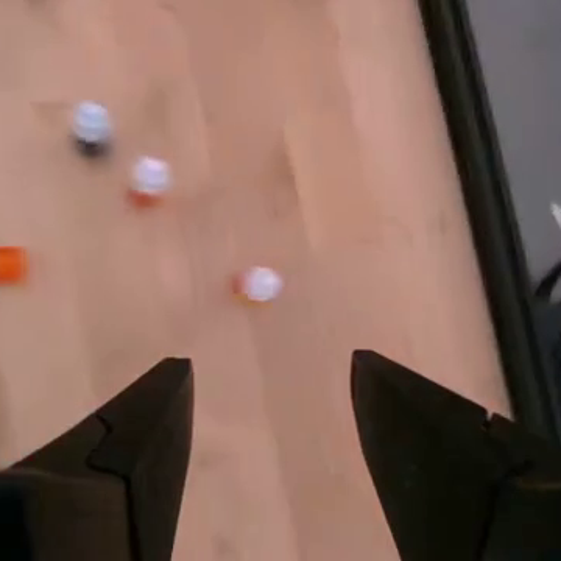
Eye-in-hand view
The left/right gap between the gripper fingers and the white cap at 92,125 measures 0.077 metres left.
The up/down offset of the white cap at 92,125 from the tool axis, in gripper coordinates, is 0.042 metres up.
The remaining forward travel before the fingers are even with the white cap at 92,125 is 0.165 metres.
